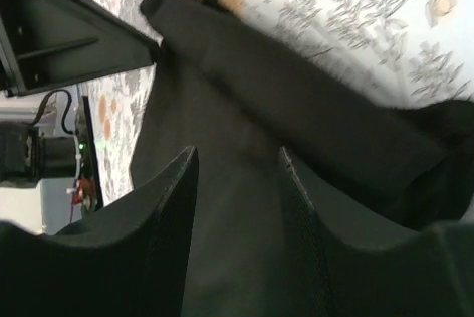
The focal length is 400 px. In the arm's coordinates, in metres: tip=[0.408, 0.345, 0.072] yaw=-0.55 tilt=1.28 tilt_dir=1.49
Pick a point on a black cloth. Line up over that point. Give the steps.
Black cloth: at (235, 96)
Going straight down, the gripper lands at: (311, 155)
Offset right in the image ≈ -0.055 m
Offset up in the image ≈ 0.033 m
Image right, in the arm's axes = (cos(yaw), sin(yaw)) = (cos(-0.55), sin(-0.55)) = (0.853, -0.523)
Image up, in the arm's axes = (-sin(yaw), cos(yaw)) = (0.523, 0.853)
Move = offset right × image right + offset up × image up = -0.055 × (0.853, -0.523) + 0.033 × (0.523, 0.853) = (-0.030, 0.057) m
Target = tip + move = (0.408, 0.345) + (-0.030, 0.057) = (0.378, 0.402) m
Length of the move = √((-0.030)² + 0.057²) = 0.064 m
Lined up before the move (within 0.02 m)? 0.064 ≥ 0.02, so no
